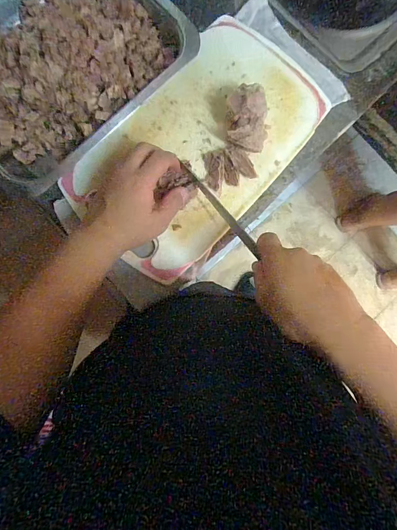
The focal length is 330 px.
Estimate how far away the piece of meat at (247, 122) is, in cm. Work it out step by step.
Endpoints: (247, 84), (247, 152)
Physical span ≈ 9.8 cm
Apparent span = 152 - 84 = 68 px
Depth = focal length × physical span / apparent span = 330 × 9.8 / 68 = 47.6 cm
